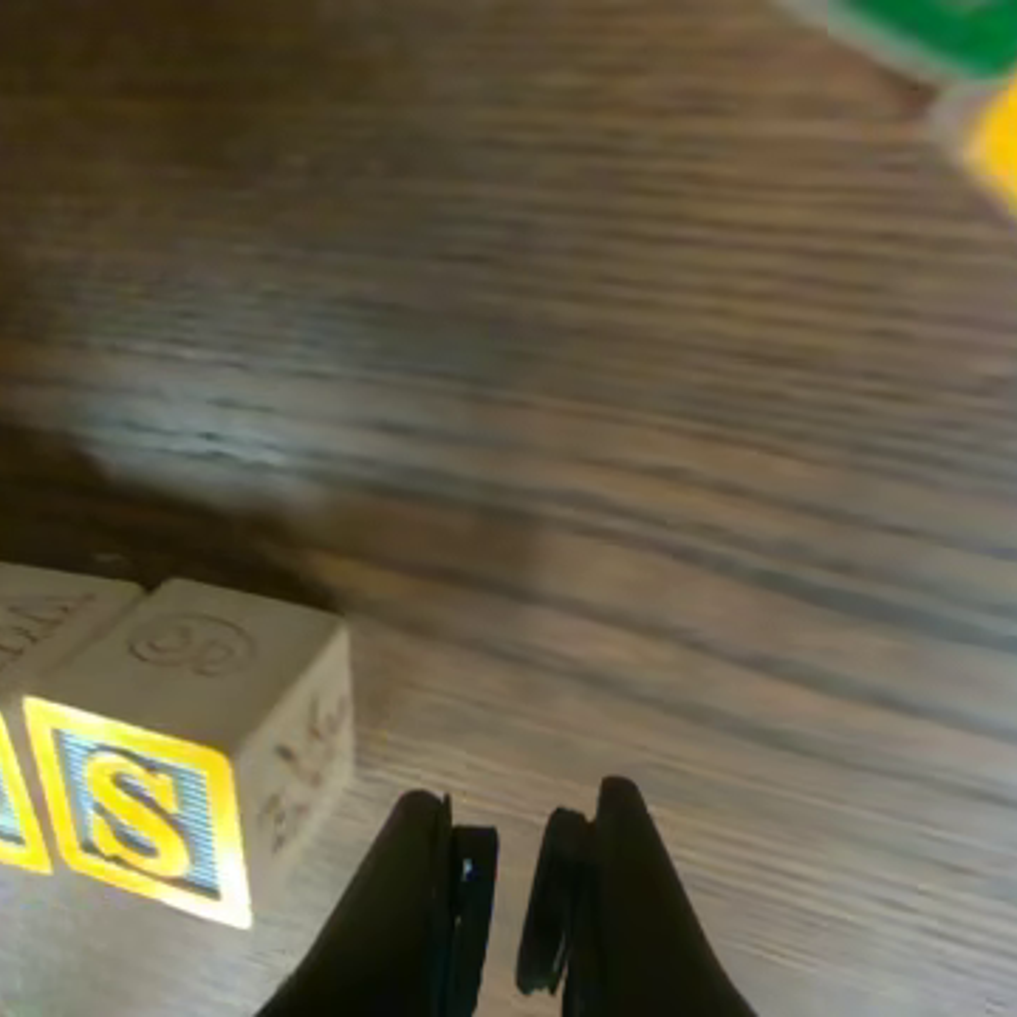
What gripper opening do I need for the yellow-faced cube at (193, 718)? A rough figure will do. Answer: approx. 45 millimeters
What's the depth to the yellow-faced cube at (193, 718)? A rough figure will do. Answer: approx. 110 millimeters
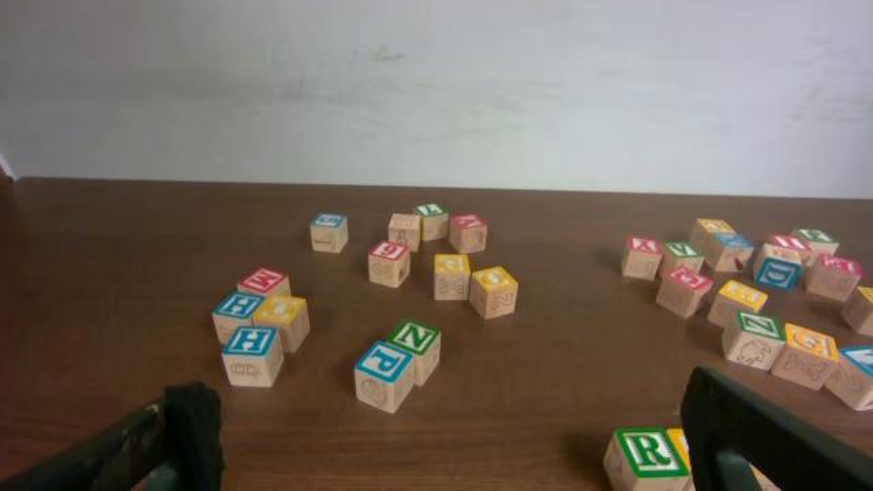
What gripper opening do I need for the blue-faced cube at (253, 355)? A rough figure will do. Answer: approx. 39 millimeters
What's the depth to the green-and-white-faced small wooden cube at (416, 338)? A rough figure will do. Answer: approx. 314 millimeters
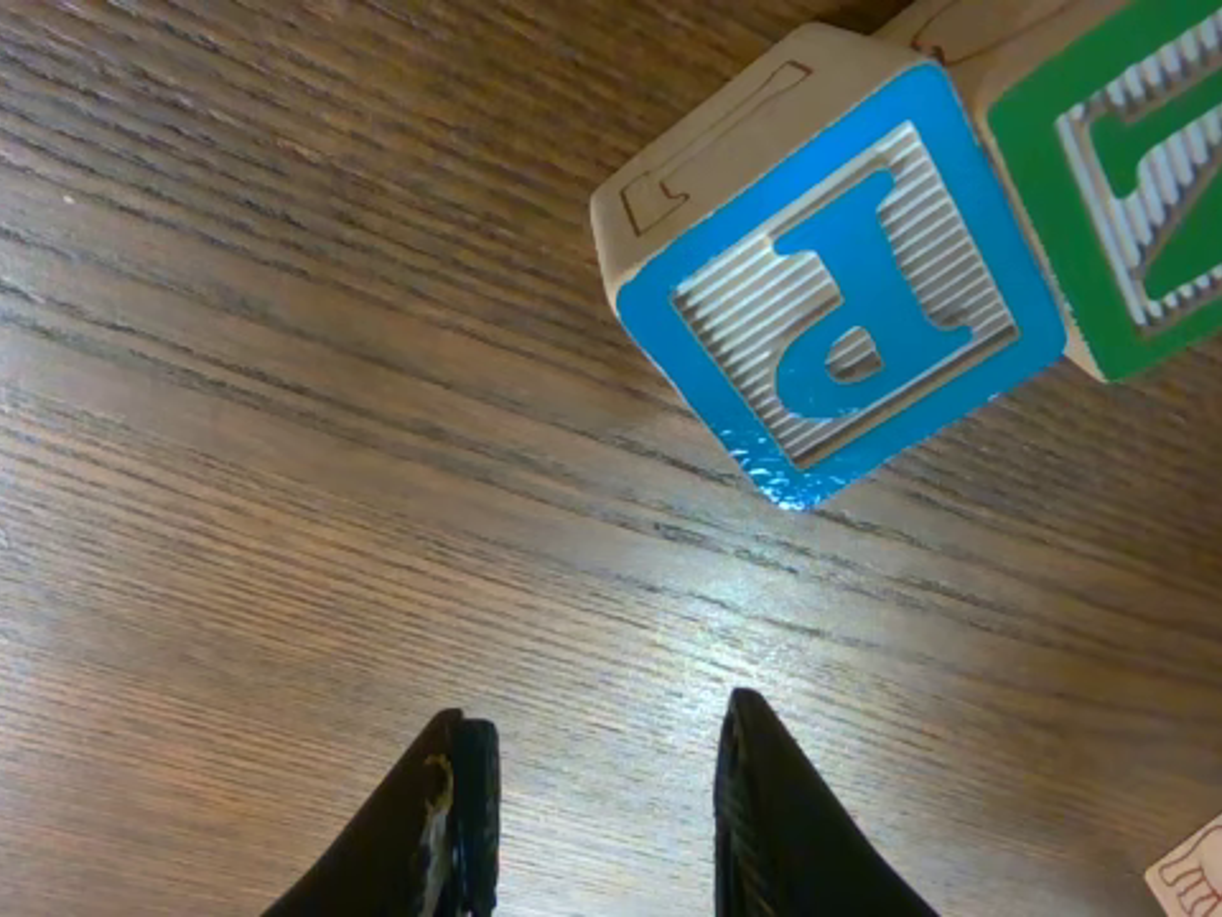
What's the depth to the blue-faced cube at (826, 289)? A rough figure will do. Answer: approx. 68 millimeters
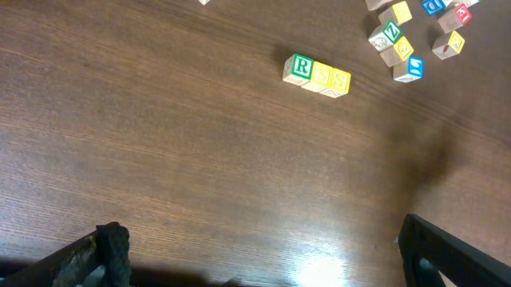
What's the depth to the blue-faced cube at (409, 70)? A rough figure will do. Answer: approx. 406 millimeters
